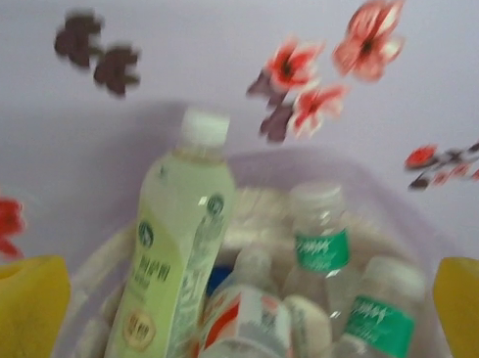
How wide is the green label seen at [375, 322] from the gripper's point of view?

27 mm

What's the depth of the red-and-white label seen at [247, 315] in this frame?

254 mm

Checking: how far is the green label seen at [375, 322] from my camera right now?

247 mm

